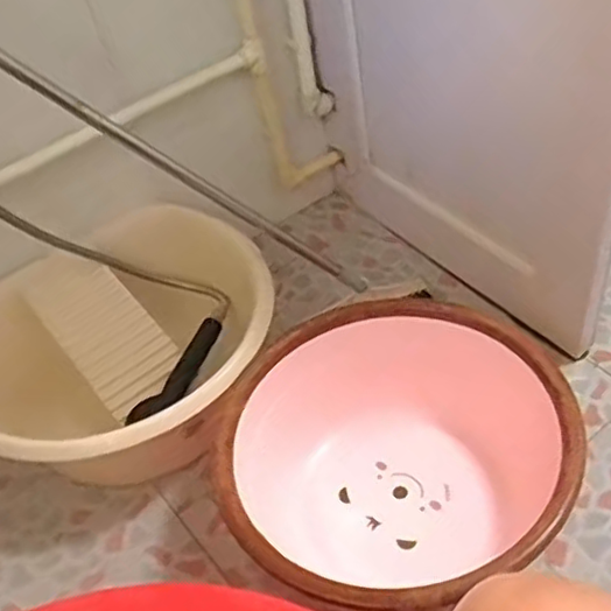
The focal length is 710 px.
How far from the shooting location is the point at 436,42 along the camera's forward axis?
40.59 inches

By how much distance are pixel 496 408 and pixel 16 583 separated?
633mm

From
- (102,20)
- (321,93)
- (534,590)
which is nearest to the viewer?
(534,590)

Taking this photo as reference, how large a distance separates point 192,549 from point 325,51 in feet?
2.54

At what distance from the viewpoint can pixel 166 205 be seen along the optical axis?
1095mm

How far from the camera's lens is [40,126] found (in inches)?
39.51

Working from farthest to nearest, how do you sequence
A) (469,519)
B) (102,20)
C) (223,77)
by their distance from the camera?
(223,77), (102,20), (469,519)

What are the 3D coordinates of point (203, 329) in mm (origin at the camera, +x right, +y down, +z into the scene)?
(-149, 38, 1084)

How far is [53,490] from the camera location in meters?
0.99

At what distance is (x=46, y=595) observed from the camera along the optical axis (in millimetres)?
881

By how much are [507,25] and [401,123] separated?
269 millimetres

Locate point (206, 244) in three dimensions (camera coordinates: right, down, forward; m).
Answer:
(-0.145, -0.089, 1.112)

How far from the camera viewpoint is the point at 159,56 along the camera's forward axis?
1040 millimetres

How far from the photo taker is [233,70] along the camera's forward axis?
3.618 feet

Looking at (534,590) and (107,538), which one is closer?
(534,590)

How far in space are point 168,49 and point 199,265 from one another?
302 mm

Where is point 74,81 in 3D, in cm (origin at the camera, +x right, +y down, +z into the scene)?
(-29.4, -28.6, 98.9)

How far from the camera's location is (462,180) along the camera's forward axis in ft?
3.83

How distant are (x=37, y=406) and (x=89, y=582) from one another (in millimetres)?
237

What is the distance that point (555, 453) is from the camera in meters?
0.78

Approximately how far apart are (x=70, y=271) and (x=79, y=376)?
0.16m

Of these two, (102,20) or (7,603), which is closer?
(7,603)
